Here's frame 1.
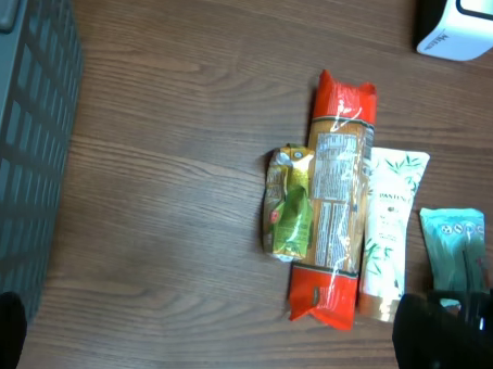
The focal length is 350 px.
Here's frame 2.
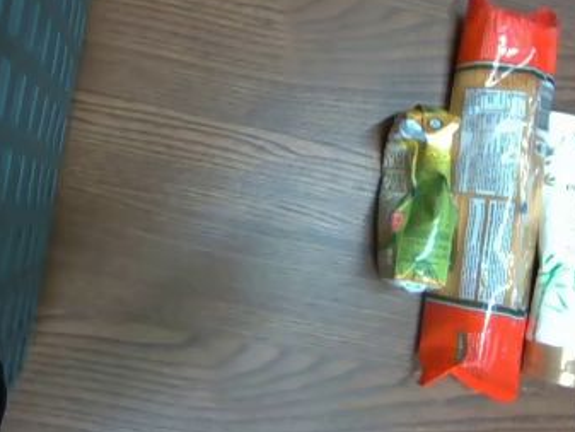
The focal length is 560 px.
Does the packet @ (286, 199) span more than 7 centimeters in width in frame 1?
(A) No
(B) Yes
(A)
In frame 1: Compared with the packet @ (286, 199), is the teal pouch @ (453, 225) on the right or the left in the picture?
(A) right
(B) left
(A)
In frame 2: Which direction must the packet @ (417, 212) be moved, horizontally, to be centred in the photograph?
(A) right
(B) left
(B)
